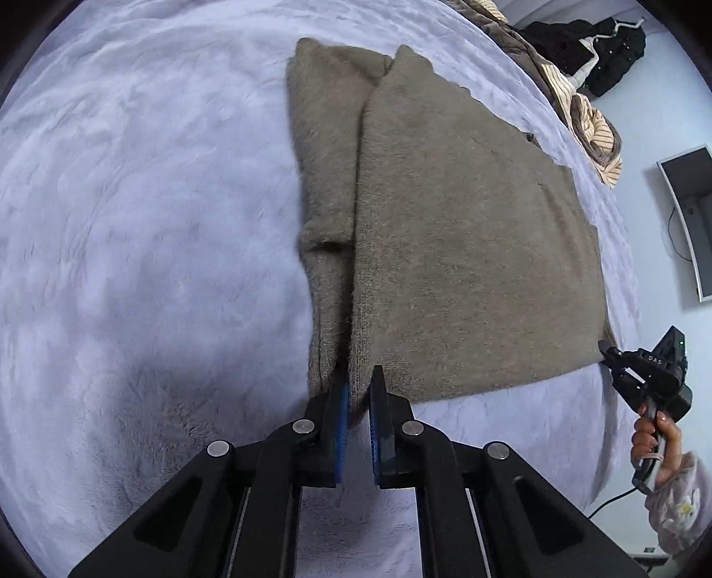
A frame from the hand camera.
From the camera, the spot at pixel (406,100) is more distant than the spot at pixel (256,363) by seven centimetres.
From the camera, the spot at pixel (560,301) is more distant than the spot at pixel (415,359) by eight centimetres.
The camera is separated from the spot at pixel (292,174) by fourteen centimetres.
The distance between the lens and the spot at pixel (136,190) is ten centimetres.
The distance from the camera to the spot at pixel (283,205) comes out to thirteen centimetres.
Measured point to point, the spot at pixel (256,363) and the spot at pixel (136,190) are eleven centimetres apart.
